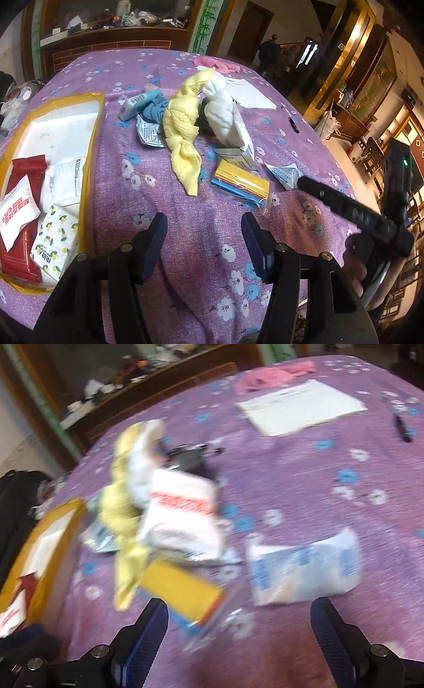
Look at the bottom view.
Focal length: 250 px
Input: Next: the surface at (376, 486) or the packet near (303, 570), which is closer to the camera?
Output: The packet near (303, 570).
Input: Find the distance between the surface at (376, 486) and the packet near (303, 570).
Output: 13.8 centimeters.
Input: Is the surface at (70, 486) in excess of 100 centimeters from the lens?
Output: No.
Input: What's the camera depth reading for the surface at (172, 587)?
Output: 21.2 centimeters.
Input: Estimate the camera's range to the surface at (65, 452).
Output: 157.2 centimeters.
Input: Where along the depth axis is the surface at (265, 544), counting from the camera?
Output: 22.8 centimeters.
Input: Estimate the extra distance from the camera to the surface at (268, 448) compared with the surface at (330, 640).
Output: 25.7 centimeters.
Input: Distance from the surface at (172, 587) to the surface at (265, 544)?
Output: 9.6 centimeters.
